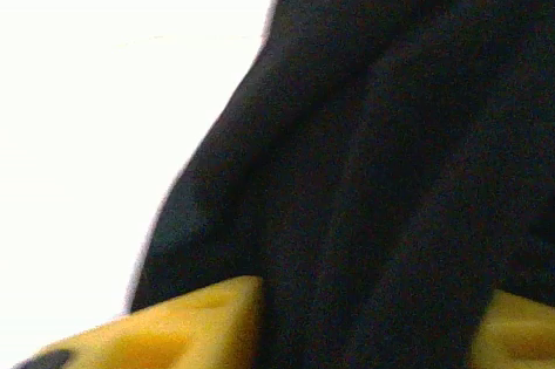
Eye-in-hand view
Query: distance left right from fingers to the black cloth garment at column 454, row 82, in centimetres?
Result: Approximately 1.8 cm to the right.
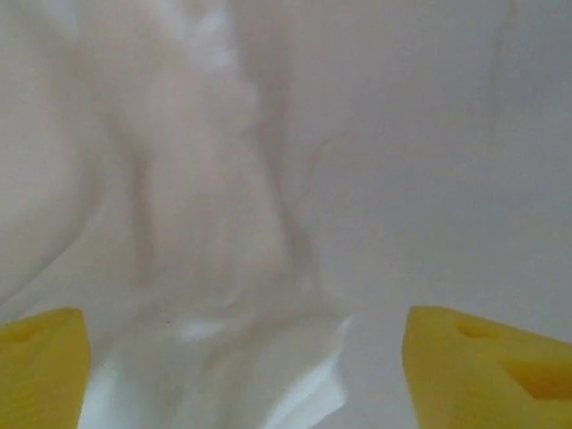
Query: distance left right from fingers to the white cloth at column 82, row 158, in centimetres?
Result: Approximately 5.7 cm to the left.
